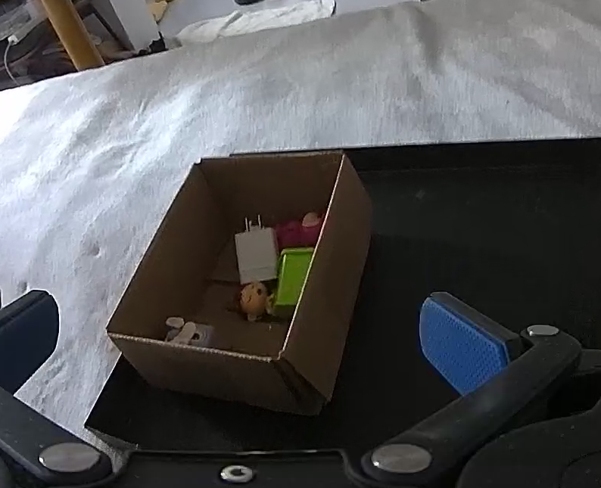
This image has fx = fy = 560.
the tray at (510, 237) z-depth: 448 millimetres
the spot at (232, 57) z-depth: 847 millimetres
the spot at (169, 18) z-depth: 2280 millimetres
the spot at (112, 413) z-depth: 428 millimetres
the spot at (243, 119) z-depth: 712 millimetres
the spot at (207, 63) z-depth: 864 millimetres
